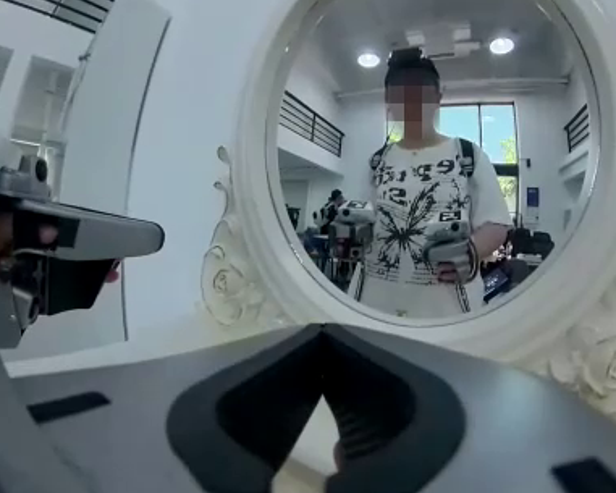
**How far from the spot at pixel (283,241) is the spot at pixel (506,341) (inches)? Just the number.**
11.5

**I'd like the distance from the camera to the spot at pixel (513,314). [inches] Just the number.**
7.5

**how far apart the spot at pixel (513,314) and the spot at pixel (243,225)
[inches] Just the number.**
14.0

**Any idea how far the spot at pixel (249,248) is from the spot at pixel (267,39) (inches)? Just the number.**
14.1

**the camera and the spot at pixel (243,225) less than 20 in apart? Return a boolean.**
True

